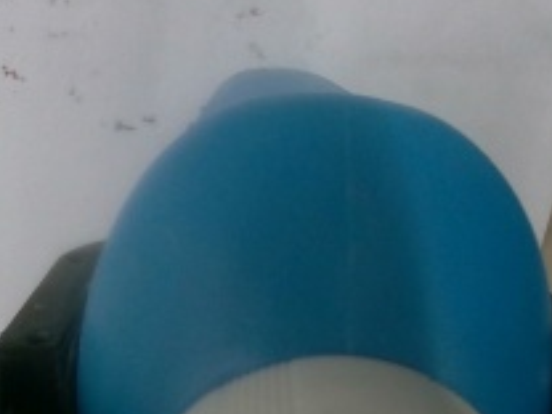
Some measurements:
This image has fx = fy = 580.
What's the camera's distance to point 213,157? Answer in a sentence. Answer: Looking through the camera, point 213,157 is about 7.9 centimetres away.
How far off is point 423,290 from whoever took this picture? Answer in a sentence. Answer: The distance from the camera to point 423,290 is 7.6 centimetres.
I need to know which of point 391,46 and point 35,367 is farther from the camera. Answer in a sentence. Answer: Of the pair point 391,46 and point 35,367, the one farther out is point 391,46.
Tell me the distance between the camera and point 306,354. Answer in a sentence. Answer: The distance from the camera to point 306,354 comes out to 6.9 centimetres.
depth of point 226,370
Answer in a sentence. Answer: Seen from the camera, point 226,370 lies at a depth of 6.8 centimetres.
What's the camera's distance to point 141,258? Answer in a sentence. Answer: In this image, the depth of point 141,258 is roughly 7.6 centimetres.
